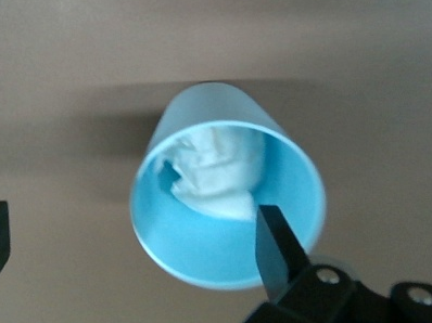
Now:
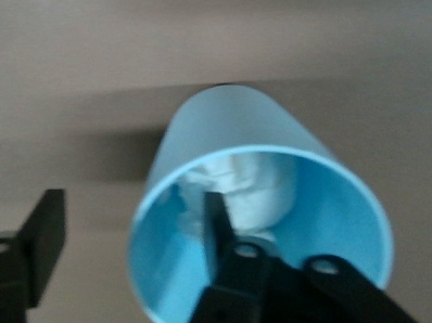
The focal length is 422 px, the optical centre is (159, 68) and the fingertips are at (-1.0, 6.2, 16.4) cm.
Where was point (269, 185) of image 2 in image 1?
[244, 160]
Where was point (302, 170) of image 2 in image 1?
[269, 148]
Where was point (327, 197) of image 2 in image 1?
[285, 170]
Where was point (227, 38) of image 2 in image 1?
[213, 43]
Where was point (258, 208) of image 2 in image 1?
[236, 177]
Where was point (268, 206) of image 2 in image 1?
[244, 176]
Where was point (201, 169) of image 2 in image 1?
[188, 147]
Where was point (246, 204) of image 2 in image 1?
[227, 173]
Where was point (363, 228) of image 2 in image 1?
[309, 191]
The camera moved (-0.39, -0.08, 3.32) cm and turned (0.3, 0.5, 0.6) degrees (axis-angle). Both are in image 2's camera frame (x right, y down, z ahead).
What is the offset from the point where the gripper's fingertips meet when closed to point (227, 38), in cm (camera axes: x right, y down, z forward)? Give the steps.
Same point in image 1: (213, 43)
Lens distortion: small
Without the rotation = (213, 43) rotated by (-0.3, -0.5, -0.6) degrees = (209, 45)
Shift in x = 209 - 227 = -18 px
Pixels from centre = 209 - 159 = 50 px
Depth = (focal length * move right - pixels from centre * move ahead) / shift = (422 * (-0.39) - 50 * 3.32) / (-18) = (-164.58 - 166) / (-18) = -330.58 / (-18) = 18.4 cm
Right of the camera = (x - centre x) * depth / focal length = (227 - 159) * 18.4 / 422 = 3.0 cm
Down from the camera = (y - centre y) * depth / focal length = (38 - 68) * 18.4 / 422 = -1.3 cm
Offset = (right, down, depth) - fingertips = (3.0, -1.3, 18.4) - (-1.0, 6.2, 16.4) = (4.0, -7.5, 2.0) cm
Between the fingers? no
